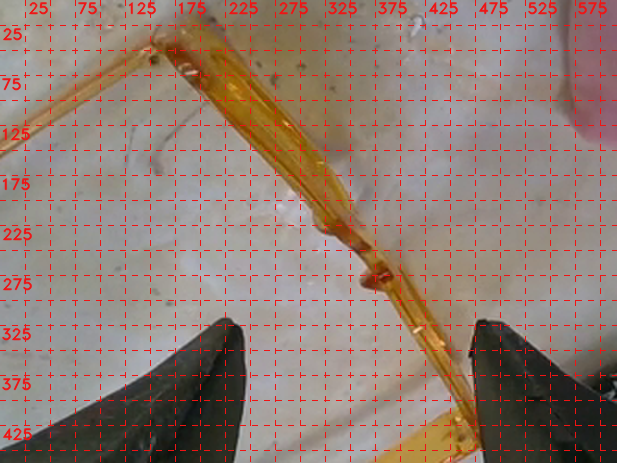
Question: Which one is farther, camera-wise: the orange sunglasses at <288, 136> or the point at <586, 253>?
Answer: point at <586, 253>

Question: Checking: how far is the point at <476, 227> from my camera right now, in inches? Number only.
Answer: 8.5

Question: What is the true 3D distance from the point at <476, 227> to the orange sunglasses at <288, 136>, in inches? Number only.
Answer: 2.6

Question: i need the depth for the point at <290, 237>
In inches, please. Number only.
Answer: 8.5

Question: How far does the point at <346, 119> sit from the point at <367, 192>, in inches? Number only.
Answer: 0.9

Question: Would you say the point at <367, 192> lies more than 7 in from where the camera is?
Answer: yes

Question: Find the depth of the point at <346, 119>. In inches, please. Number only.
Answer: 7.8

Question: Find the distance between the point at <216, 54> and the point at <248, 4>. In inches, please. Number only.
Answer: 0.6

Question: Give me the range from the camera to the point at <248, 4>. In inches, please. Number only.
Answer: 7.3

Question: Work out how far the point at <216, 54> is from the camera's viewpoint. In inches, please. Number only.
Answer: 7.3

